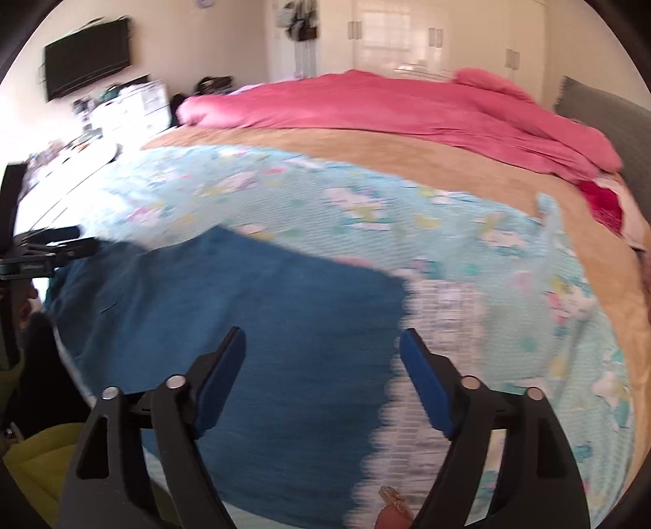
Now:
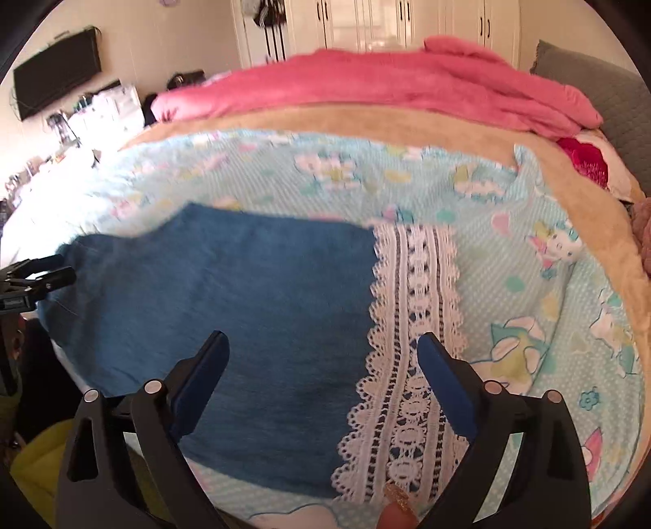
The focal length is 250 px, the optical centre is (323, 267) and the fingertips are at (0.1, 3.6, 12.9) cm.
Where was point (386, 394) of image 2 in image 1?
[401, 444]
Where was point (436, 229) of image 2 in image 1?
[463, 288]
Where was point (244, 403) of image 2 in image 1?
[264, 446]
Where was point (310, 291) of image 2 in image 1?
[338, 339]
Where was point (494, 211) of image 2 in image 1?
[516, 266]
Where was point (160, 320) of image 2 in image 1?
[180, 347]
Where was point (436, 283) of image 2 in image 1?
[458, 343]
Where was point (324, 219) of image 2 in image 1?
[355, 265]
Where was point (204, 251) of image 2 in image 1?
[230, 282]
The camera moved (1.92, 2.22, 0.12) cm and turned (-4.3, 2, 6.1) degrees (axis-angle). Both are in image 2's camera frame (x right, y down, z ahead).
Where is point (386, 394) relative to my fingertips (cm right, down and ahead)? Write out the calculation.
Match in image 1: (401, 444)
Lens distortion: too large to triangulate
Depth by eye: about 13.4 cm
Right of the camera: about 3.9 cm
Down from the camera: about 7.7 cm
From the fingertips = (right, down, depth) - fingertips = (3.9, 7.7, 13.4) - (0.1, 3.6, 12.9) = (3.8, 4.1, 0.5) cm
Is that point where the fingertips would close? no
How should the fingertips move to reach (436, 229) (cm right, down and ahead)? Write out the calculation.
Match in image 1: (463, 288)
Lens distortion: too large to triangulate
Depth by eye: about 19.3 cm
Right of the camera: about 9.6 cm
Down from the camera: about -3.2 cm
From the fingertips = (right, down, depth) - fingertips = (9.6, -3.2, 19.3) - (0.1, 3.6, 12.9) = (9.5, -6.8, 6.4) cm
Is that point where the fingertips would close? no
